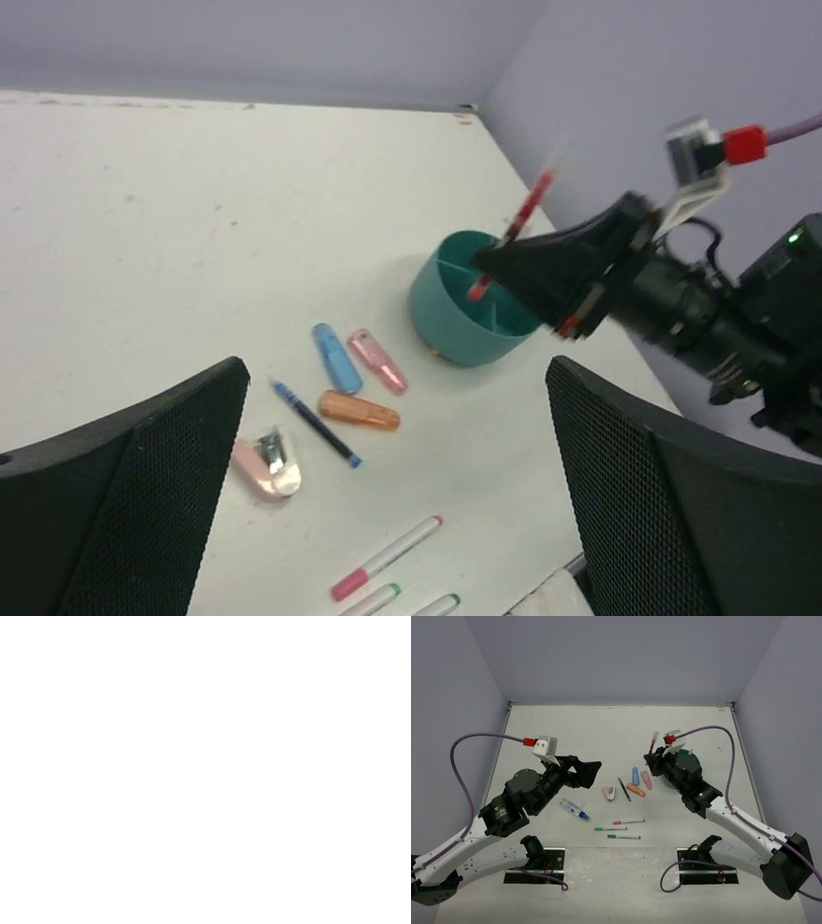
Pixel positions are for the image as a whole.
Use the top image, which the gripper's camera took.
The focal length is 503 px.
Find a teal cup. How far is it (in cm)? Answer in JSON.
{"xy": [443, 322], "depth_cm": 54.9}
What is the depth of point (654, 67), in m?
0.73
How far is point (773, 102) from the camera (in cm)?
62.9
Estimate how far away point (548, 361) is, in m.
0.68
